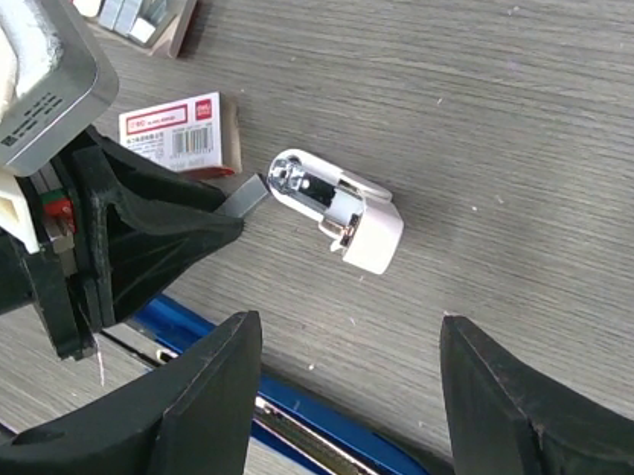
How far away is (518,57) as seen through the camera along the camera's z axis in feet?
0.827

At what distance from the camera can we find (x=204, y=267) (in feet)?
1.080

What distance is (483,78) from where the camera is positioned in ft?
0.850

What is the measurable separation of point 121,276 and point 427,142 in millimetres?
147

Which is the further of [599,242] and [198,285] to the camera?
[198,285]

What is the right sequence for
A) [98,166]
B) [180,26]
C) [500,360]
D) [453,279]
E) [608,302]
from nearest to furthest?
[500,360] → [98,166] → [608,302] → [453,279] → [180,26]

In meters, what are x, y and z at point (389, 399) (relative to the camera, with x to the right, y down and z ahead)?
(0.034, 0.077, 0.280)

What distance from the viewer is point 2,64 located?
149 millimetres

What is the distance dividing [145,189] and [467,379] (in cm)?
19.6

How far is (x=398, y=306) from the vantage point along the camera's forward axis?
27.8cm

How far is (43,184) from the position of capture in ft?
0.642

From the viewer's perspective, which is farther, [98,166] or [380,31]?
[380,31]

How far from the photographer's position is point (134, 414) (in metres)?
0.085

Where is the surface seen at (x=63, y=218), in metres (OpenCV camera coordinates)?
(-0.082, -0.006, 0.199)

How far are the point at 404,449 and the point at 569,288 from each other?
4.07 inches

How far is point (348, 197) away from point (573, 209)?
96mm

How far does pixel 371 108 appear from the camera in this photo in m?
0.284

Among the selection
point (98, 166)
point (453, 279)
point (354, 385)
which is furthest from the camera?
point (354, 385)

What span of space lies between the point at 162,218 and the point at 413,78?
128 millimetres

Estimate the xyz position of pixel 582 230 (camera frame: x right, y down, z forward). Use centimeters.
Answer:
(11.0, -0.3, 24.0)

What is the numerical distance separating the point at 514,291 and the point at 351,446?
0.099m

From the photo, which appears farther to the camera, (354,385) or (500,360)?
(354,385)

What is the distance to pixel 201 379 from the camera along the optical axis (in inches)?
3.92
